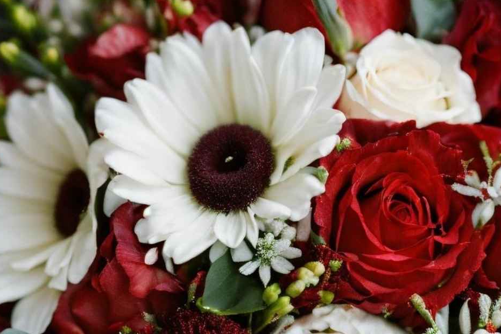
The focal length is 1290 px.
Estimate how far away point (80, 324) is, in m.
0.484
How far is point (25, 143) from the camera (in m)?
0.522
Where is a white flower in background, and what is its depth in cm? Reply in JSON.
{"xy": [34, 209], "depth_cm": 52.8}
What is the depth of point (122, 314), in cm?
47.4
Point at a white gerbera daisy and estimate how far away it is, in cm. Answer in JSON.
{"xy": [223, 136], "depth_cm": 49.0}
